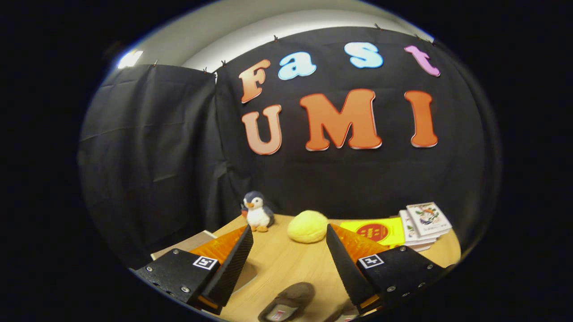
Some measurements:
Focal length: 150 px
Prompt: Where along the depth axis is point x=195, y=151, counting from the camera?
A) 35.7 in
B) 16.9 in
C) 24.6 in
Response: A)

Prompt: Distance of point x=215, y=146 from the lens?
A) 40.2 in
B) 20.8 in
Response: A)

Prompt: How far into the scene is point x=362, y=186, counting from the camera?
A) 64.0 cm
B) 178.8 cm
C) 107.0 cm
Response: A)

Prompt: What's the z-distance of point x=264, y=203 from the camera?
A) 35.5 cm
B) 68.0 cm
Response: B)

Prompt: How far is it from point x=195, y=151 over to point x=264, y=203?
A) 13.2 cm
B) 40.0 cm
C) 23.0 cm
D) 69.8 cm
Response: D)

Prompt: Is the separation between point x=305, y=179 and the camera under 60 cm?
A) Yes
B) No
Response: B)

